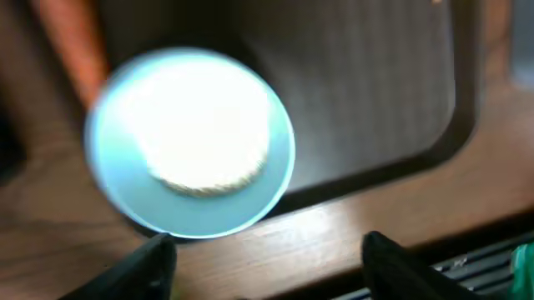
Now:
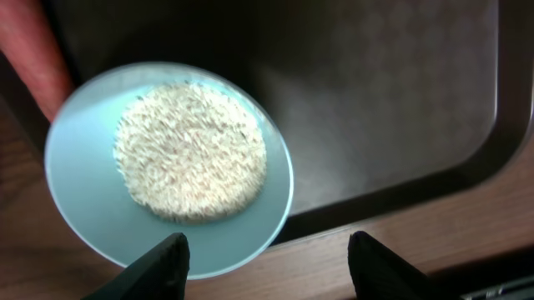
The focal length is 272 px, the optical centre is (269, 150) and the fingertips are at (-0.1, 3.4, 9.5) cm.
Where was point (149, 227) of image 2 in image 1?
[164, 198]
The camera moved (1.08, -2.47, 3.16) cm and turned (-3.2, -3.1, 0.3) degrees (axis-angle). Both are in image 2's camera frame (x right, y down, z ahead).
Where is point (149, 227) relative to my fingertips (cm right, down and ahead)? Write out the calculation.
Same point in image 1: (164, 198)
Lens distortion: small
Corrected for the turn = (164, 198) rotated by (3.2, 3.1, -0.3) degrees = (182, 182)
Shift in y = 182 - 227 = -45 px
Pixels from centre = 182 - 150 = 32 px
Depth = (focal length · move down - pixels from centre · move ahead) / shift = (272 · (-2.47) - 32 · 3.16) / (-45) = (-671.84 - 101.12) / (-45) = -772.96 / (-45) = 17.2 cm
Right of the camera = (x - centre x) · depth / focal length = (149 - 269) · 17.2 / 272 = -7.6 cm
Down from the camera = (y - centre y) · depth / focal length = (227 - 150) · 17.2 / 272 = 4.9 cm
Offset = (right, down, depth) - fingertips = (-7.6, 4.9, 17.2) - (-0.1, 3.4, 9.5) = (-7.5, 1.5, 7.7) cm
Would the fingertips close on that exact spot? no
